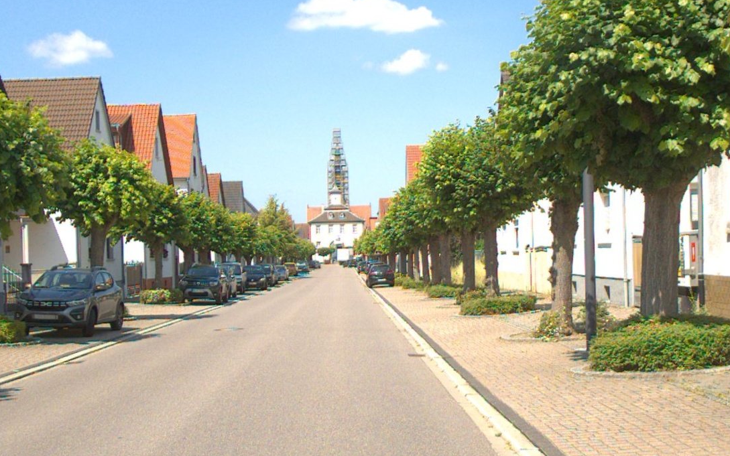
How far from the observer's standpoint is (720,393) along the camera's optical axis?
11.1 meters

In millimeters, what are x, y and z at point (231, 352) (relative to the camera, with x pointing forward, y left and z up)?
(18502, 2288, -2039)

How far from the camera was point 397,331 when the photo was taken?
24.3 meters

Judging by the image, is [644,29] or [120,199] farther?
[120,199]

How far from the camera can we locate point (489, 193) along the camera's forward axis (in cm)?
2820

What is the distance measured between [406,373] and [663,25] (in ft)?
18.5

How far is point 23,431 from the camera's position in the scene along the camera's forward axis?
33.7 ft

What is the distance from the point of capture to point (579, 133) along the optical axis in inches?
586

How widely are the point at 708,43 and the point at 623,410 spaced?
4.44 m

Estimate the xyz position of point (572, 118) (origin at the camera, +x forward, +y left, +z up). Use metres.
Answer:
(12.88, -2.46, 1.24)

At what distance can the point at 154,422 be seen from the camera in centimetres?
1043

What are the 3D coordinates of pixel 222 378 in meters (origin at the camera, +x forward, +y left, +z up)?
(14.44, 1.91, -1.92)

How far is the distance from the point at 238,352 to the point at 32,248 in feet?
91.6

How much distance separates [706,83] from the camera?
495 inches

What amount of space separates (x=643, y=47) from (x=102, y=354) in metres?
11.7

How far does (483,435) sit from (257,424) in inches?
85.1

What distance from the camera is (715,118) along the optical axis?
12230mm

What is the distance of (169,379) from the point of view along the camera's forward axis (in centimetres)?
1469

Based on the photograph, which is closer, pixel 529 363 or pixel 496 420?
pixel 496 420

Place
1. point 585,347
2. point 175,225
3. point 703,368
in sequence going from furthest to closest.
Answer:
point 175,225
point 585,347
point 703,368

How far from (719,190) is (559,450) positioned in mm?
13783

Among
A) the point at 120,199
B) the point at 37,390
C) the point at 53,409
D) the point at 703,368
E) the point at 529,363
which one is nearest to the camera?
the point at 53,409
